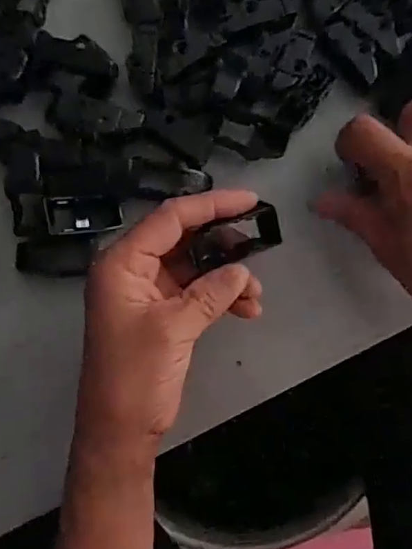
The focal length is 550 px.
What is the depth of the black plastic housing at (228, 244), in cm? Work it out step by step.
Opposite edges: (185, 258), (278, 219)
Actual size ≈ 5.1 cm
Size in the image = sqrt((278 - 185)^2 + (258 - 219)^2) = 101 px
Depth = focal length * actual size / size in the image = 550 * 5.1 / 101 = 27.8 cm
